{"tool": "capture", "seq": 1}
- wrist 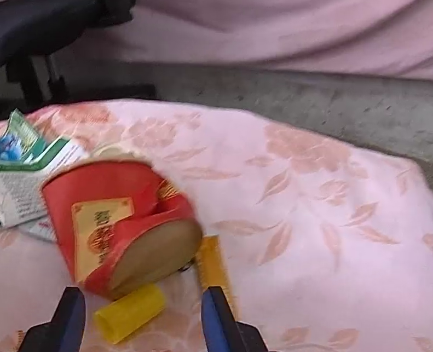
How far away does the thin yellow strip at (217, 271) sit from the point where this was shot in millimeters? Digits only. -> 160
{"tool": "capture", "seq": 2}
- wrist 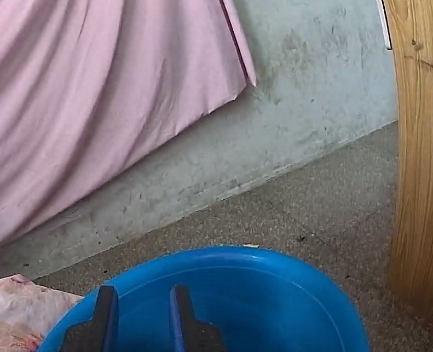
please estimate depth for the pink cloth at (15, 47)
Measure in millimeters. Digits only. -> 792
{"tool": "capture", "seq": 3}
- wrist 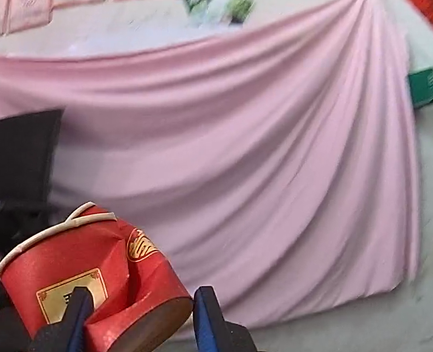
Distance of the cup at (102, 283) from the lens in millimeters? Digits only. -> 120
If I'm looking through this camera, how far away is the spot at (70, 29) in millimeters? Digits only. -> 1094
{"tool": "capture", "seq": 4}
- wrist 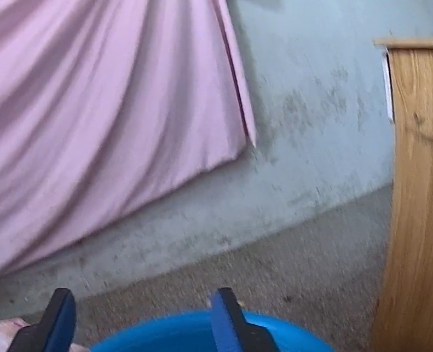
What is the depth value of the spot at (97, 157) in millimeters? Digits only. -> 955
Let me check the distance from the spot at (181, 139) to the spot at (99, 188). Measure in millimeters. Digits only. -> 304
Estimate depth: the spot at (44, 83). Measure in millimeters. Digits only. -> 876
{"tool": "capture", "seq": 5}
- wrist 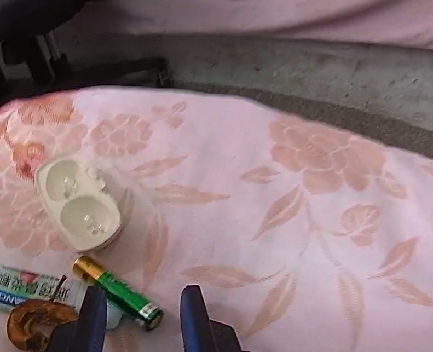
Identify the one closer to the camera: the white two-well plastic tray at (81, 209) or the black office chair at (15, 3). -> white two-well plastic tray
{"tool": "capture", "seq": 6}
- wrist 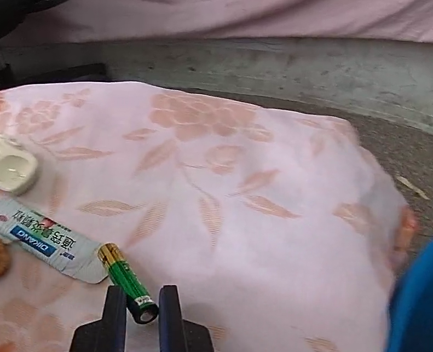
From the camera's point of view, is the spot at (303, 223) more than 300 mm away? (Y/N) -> N
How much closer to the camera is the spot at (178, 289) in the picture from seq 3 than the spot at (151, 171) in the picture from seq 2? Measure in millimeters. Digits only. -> 1056
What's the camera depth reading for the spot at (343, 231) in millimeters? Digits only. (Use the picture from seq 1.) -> 181
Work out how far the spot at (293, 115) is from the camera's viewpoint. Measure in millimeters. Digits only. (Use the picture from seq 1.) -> 1096
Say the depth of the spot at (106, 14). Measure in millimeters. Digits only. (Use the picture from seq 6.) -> 851
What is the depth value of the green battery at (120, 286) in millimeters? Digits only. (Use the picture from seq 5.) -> 121
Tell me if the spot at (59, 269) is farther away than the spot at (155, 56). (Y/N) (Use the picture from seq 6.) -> N
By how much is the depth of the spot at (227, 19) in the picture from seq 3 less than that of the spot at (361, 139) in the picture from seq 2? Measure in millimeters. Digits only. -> 393
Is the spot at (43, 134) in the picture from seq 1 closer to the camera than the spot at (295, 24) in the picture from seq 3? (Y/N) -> Y
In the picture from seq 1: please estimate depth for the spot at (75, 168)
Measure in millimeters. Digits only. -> 158
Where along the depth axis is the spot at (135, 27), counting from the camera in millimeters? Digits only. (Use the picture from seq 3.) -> 1109
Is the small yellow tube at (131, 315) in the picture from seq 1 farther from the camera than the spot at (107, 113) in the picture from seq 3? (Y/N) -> N
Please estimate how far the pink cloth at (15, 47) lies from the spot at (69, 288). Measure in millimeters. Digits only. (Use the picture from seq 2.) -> 808
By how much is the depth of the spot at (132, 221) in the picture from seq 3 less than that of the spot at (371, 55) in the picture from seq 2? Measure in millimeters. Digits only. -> 419
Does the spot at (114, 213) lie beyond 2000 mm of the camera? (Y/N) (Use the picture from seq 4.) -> N
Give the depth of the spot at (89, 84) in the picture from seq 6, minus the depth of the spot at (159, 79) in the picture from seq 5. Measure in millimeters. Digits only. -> -831
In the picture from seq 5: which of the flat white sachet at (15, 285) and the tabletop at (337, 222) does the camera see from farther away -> tabletop
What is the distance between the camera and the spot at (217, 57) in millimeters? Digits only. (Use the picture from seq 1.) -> 935
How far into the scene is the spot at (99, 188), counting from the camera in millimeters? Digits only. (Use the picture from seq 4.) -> 988
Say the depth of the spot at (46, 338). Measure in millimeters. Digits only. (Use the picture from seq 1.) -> 74
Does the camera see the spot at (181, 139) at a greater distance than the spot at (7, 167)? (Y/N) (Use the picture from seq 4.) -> Y
